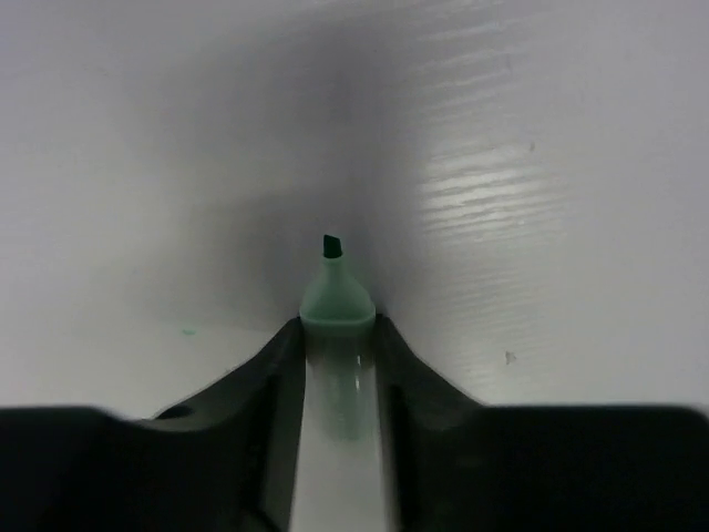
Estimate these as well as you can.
The scene depth at the surface at [235, 387] is 0.088 metres.
The surface at [230, 40] and the surface at [634, 310] sit about 0.154 metres from each other.
The distance from the camera to the surface at [452, 218] is 0.134 metres.
Looking through the camera, the surface at [230, 40] is about 0.108 metres away.
